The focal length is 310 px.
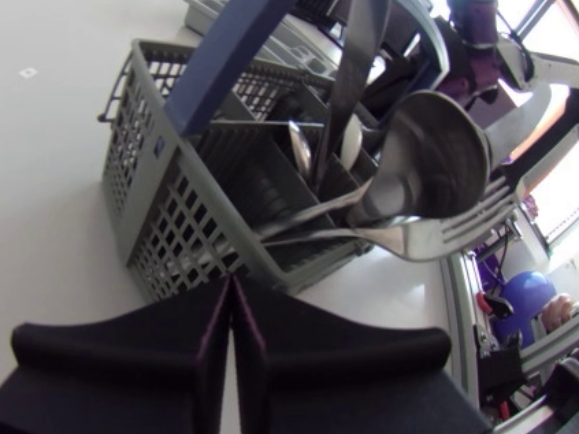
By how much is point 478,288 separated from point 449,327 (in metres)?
0.108

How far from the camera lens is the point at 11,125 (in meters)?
0.173

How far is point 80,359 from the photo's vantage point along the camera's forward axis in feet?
0.111

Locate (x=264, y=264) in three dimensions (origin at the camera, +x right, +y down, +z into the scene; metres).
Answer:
(-0.008, 0.017, 0.106)

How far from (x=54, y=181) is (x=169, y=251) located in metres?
0.125

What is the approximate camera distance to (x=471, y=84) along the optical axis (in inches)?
10.75

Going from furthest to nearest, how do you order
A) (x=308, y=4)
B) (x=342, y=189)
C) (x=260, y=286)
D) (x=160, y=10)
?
1. (x=308, y=4)
2. (x=160, y=10)
3. (x=342, y=189)
4. (x=260, y=286)

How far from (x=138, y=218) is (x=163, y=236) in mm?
19

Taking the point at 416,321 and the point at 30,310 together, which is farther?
the point at 416,321

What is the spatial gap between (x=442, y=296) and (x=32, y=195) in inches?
20.33

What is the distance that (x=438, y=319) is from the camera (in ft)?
1.268

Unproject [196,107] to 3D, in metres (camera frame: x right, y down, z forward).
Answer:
(-0.036, -0.044, 0.114)

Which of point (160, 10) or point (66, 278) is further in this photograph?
point (160, 10)

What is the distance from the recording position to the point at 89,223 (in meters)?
0.182

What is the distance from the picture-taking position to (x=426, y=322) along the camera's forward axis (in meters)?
0.362

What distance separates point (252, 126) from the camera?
0.185 meters

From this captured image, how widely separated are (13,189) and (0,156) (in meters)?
0.036

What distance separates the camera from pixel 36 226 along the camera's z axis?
0.505ft

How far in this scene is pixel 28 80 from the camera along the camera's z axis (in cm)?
20.5

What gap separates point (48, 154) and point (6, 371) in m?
0.168

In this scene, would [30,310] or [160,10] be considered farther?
[160,10]

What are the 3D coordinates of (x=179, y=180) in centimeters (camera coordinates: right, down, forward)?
(-4.7, -1.6, 12.8)

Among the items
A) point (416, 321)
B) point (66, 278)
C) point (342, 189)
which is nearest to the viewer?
point (66, 278)
